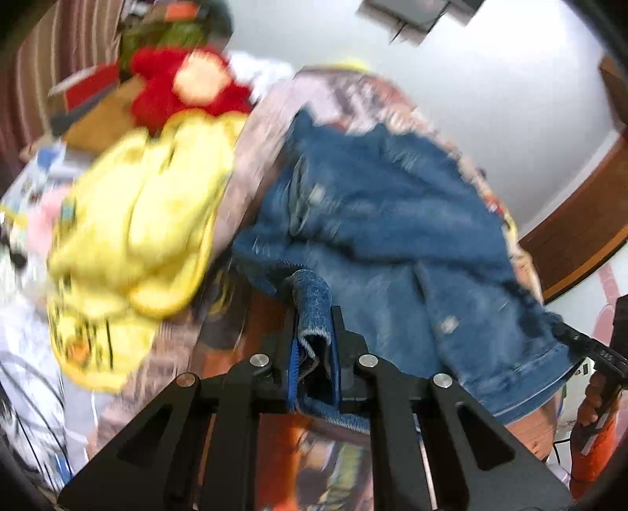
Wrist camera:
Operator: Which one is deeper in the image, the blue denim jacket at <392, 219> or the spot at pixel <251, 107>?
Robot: The spot at pixel <251, 107> is more distant.
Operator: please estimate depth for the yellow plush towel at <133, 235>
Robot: About 0.169m.
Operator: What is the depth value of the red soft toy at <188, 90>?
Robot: Somewhere near 0.327m.
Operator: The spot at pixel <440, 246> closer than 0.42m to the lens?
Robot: yes
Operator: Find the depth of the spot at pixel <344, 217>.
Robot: 0.294m from the camera.
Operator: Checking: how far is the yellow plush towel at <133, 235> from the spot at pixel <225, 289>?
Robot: Estimated: 0.114m.
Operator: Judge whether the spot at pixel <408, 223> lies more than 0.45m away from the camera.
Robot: no
